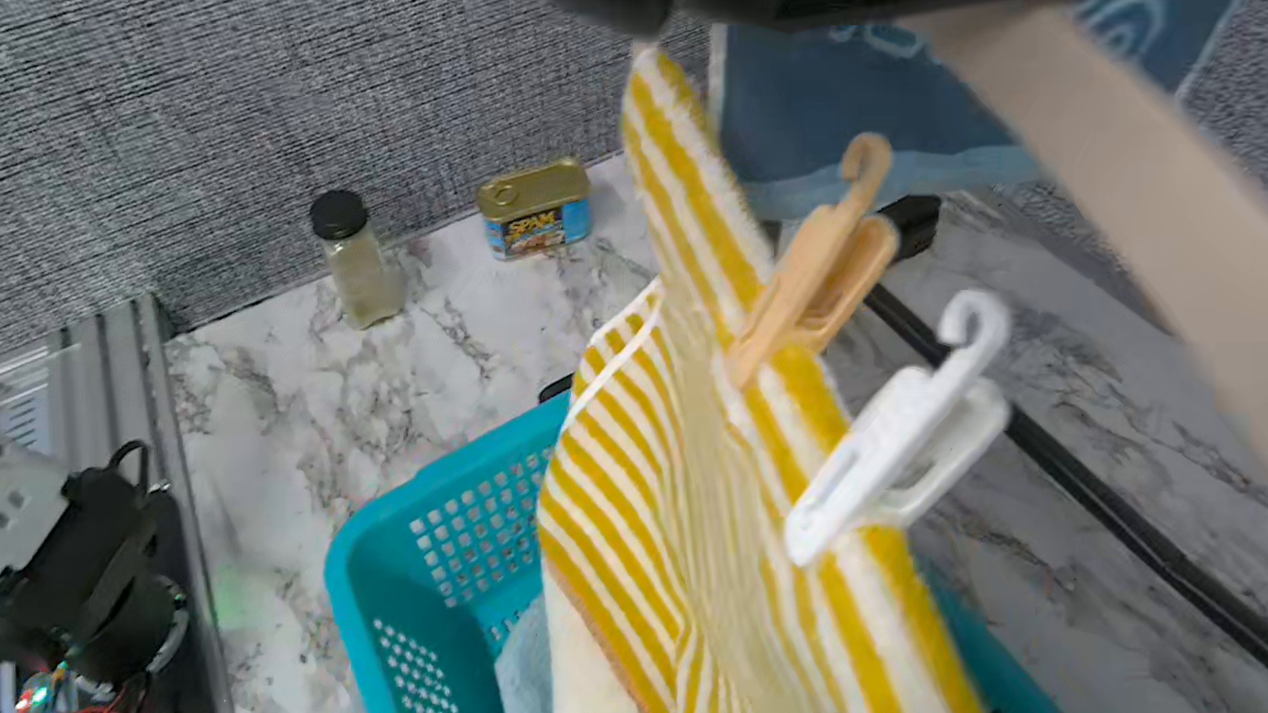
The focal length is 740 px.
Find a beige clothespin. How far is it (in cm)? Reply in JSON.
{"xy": [839, 256], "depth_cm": 18.7}
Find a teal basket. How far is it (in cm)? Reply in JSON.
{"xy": [434, 559], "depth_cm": 43.8}
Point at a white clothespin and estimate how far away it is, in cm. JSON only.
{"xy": [891, 444], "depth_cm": 14.3}
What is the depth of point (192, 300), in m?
0.705
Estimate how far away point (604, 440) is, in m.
0.357
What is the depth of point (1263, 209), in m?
0.088
